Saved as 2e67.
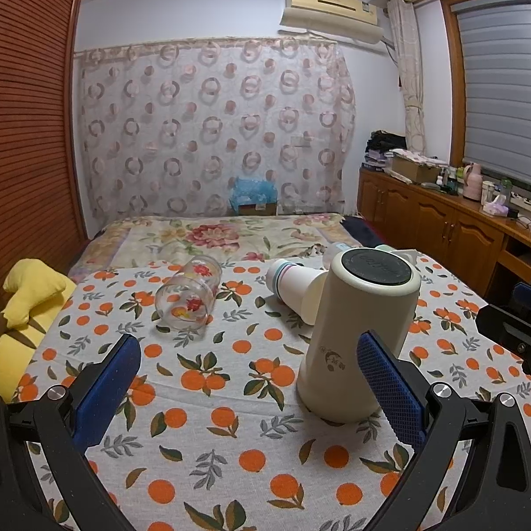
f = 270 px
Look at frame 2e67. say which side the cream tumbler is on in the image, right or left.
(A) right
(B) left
A

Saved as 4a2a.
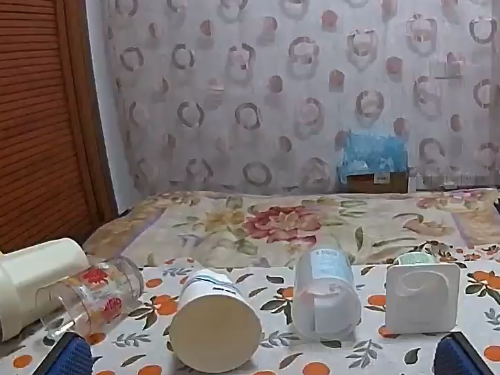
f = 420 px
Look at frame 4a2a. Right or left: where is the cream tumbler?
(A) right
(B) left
B

